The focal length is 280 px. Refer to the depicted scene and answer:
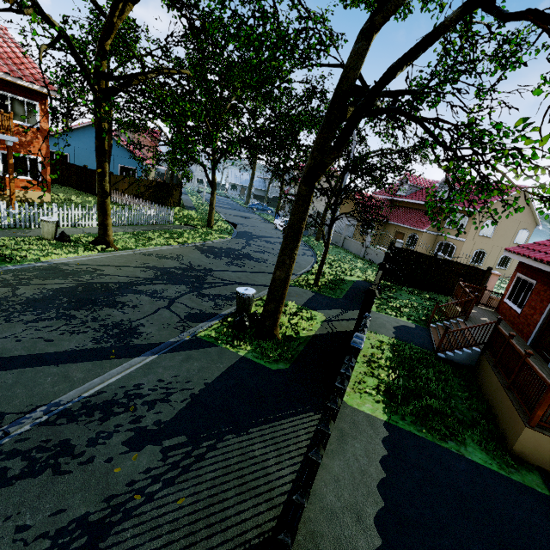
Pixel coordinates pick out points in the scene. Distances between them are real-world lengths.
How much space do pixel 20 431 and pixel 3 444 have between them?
0.24m

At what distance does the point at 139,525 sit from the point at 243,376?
3.24m

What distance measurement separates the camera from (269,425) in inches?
206

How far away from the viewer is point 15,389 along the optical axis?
16.2 ft

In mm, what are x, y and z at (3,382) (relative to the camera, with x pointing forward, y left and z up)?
(5020, 4949, -1969)

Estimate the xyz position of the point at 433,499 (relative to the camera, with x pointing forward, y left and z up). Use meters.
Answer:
(4.42, -2.55, -3.61)

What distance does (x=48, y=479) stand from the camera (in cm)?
370

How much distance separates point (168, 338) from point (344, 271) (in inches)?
540

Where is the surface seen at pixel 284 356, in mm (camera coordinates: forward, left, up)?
(7574, -272, -2237)

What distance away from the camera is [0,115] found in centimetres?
1280

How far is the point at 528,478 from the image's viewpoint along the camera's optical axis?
17.1 feet

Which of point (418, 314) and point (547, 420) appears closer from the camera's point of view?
point (547, 420)

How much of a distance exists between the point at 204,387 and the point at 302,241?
75.6ft

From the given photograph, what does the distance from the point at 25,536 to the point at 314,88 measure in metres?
31.4

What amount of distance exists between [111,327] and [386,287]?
1452cm

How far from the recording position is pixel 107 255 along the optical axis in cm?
1231

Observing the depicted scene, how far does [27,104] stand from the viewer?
15.8 metres

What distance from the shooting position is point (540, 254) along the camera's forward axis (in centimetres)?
1035

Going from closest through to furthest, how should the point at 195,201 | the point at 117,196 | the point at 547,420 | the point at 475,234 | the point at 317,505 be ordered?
1. the point at 317,505
2. the point at 547,420
3. the point at 117,196
4. the point at 475,234
5. the point at 195,201

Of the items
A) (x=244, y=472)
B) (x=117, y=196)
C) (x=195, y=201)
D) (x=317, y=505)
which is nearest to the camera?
(x=317, y=505)

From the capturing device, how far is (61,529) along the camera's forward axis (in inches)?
127

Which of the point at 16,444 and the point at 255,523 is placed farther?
the point at 16,444

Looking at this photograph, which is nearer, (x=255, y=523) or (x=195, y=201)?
(x=255, y=523)
